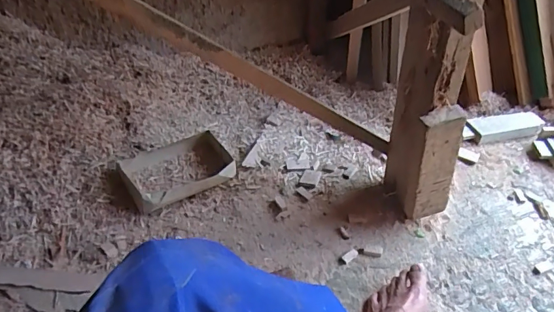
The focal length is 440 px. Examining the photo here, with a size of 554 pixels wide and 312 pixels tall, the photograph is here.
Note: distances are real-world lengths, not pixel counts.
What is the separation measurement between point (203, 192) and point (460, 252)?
0.538m

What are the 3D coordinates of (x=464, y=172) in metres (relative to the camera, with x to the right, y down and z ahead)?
(0.437, 0.038, 1.009)

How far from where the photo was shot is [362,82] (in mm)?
1271

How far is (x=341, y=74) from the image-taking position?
1318mm

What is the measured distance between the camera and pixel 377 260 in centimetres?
82.7

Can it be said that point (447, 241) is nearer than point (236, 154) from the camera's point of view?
Yes

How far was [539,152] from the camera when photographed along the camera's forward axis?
1.049m

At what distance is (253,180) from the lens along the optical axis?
961mm

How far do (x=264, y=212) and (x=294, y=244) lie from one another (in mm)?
104

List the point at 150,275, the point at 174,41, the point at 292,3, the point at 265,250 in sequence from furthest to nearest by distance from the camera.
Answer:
the point at 292,3, the point at 265,250, the point at 174,41, the point at 150,275

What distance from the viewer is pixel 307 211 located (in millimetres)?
920

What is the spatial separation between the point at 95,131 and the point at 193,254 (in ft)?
2.089

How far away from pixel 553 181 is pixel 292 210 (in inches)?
24.19

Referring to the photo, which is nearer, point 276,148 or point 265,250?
point 265,250

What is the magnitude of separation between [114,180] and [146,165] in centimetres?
7.7

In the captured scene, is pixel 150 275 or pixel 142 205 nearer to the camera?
pixel 150 275

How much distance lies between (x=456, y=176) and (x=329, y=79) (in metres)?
0.488

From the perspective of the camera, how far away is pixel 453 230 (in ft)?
2.904

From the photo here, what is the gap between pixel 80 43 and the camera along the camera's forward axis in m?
1.123

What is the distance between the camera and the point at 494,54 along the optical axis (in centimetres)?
122.9

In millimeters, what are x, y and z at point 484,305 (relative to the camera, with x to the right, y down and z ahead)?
(371, 267, 764)

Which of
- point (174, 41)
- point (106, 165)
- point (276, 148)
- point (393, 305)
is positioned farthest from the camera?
point (276, 148)

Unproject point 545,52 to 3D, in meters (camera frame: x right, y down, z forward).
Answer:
(0.723, -0.280, 1.164)
